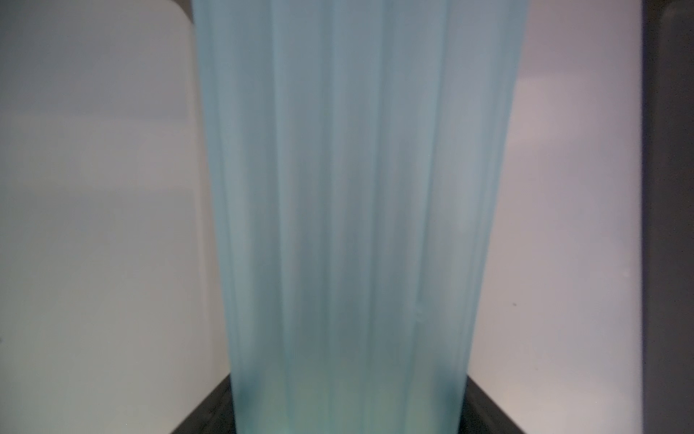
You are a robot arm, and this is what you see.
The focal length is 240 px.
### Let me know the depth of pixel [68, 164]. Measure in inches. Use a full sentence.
The z-distance from the camera to pixel [68, 164] is 3.7 in.

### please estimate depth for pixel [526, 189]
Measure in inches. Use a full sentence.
The camera is separated from pixel [526, 189] by 3.4 in.

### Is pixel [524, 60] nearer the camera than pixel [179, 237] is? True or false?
true

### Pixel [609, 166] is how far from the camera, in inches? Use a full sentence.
The camera is separated from pixel [609, 166] by 3.3 in.

